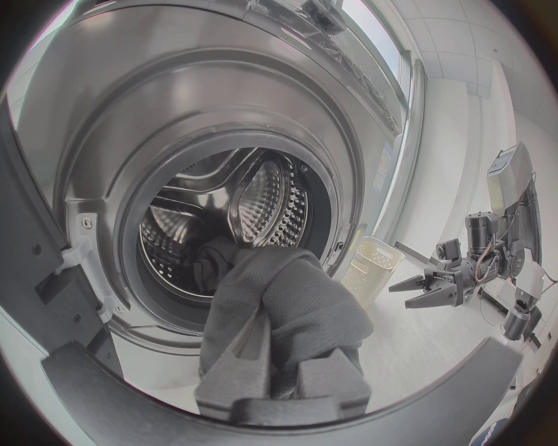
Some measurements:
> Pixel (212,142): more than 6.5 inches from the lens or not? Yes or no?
no
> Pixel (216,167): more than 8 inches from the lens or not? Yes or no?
yes
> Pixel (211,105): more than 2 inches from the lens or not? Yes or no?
yes
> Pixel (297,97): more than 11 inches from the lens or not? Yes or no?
no
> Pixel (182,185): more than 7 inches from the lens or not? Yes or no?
yes
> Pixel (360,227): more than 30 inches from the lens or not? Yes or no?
no
